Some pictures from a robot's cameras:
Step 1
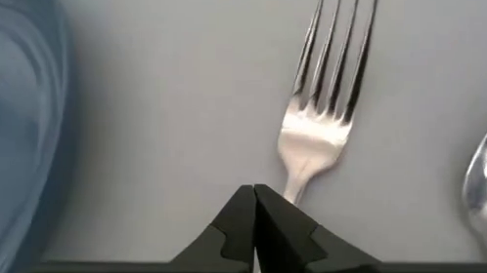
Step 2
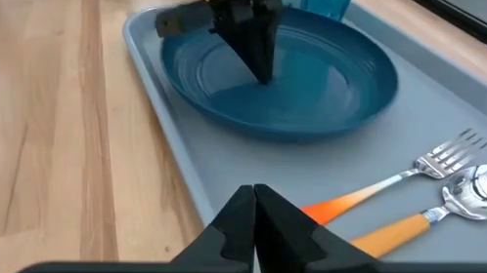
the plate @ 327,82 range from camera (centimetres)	36
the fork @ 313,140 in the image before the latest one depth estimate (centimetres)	13
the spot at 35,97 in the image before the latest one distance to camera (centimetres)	16
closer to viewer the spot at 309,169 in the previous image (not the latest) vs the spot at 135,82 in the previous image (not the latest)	spot at 309,169 in the previous image (not the latest)
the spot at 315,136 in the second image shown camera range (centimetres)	27
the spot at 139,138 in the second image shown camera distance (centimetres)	27
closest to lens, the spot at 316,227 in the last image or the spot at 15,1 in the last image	spot at 316,227 in the last image
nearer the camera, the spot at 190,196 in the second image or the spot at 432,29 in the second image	spot at 190,196 in the second image
